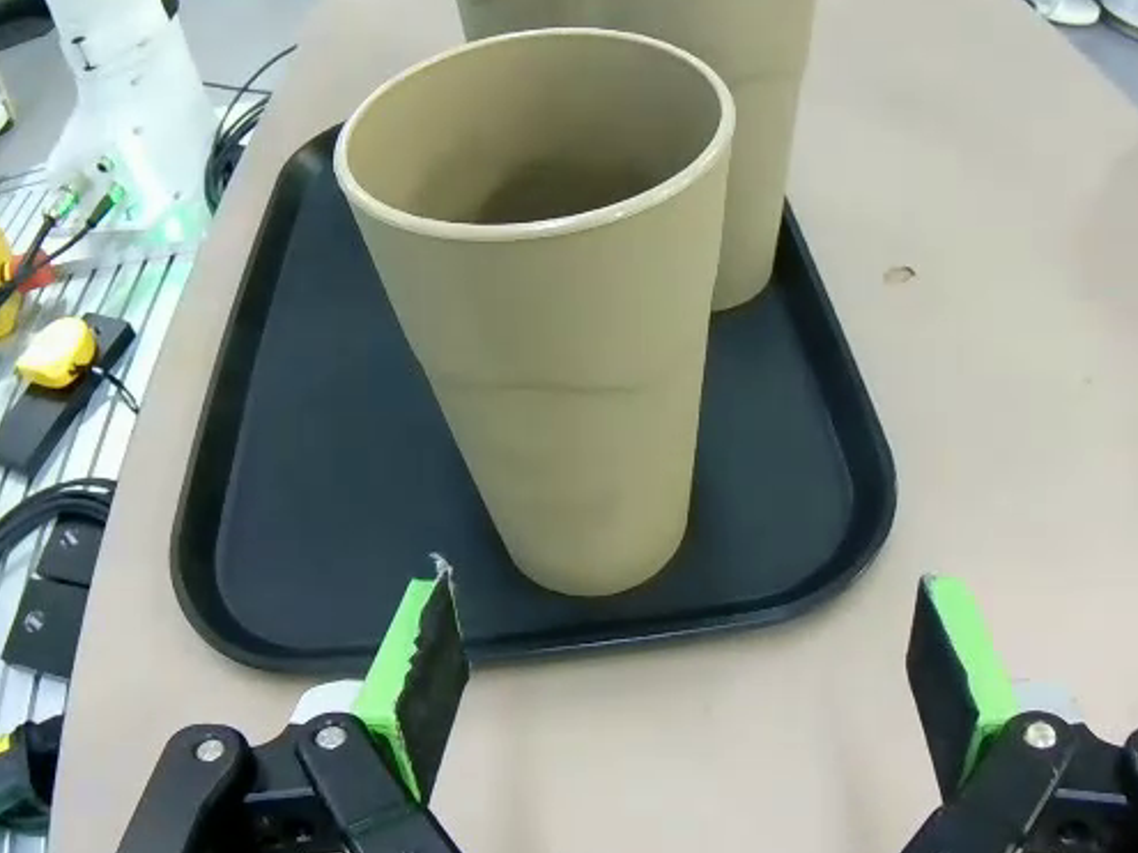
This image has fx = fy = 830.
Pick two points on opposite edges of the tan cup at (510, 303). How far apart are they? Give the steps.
True size ≈ 7.3 cm
Endpoints: (388, 290), (707, 325)
Apparent size = sqrt((707 - 388)^2 + (325 - 290)^2) = 321 px
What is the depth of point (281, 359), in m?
0.344
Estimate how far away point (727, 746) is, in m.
0.234
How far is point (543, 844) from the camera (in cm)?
21.3
